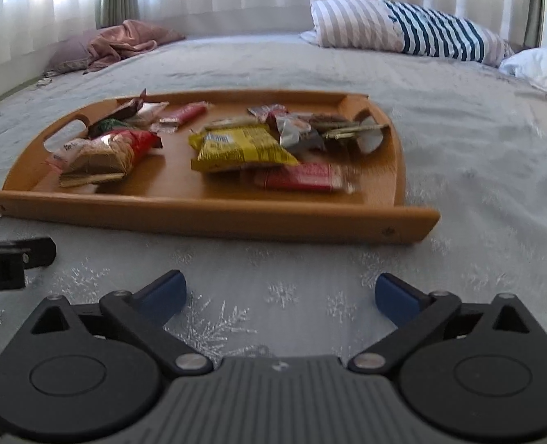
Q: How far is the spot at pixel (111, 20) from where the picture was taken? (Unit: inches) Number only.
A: 46.0
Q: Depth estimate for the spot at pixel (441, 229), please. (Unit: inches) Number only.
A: 7.1
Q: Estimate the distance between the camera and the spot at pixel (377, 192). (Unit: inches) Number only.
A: 7.6
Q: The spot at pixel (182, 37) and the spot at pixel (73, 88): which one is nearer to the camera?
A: spot at pixel (73, 88)
